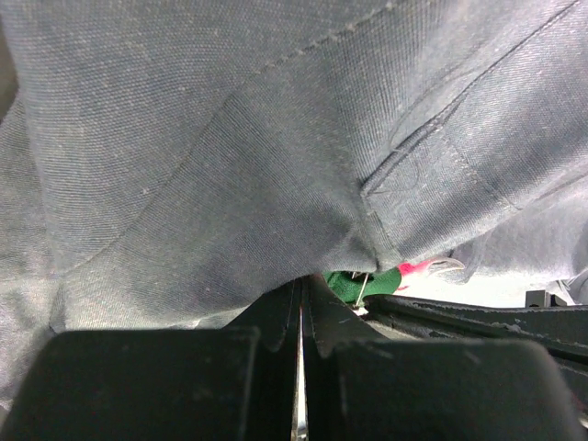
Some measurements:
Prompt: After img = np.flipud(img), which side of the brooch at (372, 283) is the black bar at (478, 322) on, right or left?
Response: Right.

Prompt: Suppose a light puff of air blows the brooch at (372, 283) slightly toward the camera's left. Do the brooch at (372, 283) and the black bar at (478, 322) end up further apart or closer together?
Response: Further apart.

